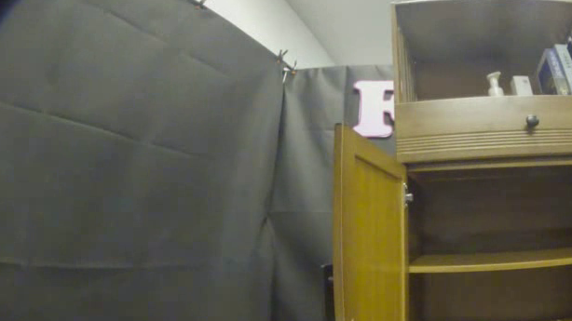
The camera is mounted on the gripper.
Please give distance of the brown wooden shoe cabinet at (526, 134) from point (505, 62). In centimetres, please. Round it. Straight line: 35 cm.
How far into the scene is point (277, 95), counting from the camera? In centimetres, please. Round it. Looks like 94 cm.
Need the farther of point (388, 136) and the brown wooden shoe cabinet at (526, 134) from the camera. I'd go with point (388, 136).
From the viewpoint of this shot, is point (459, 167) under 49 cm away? yes
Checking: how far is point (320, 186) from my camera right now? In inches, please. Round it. Point (320, 186) sits about 31 in away.
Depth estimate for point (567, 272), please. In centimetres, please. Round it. That's 33 cm.
